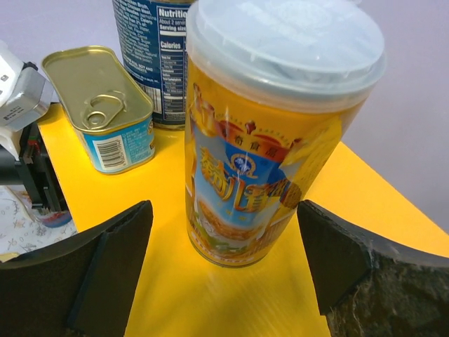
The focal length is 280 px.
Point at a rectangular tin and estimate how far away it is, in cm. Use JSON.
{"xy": [102, 104], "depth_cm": 18.0}
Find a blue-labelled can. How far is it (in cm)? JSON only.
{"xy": [151, 49], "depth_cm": 17.5}
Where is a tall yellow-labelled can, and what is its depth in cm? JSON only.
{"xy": [259, 183], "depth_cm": 10.8}
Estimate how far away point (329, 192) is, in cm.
22.5
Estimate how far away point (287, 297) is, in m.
0.166
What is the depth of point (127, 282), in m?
0.112
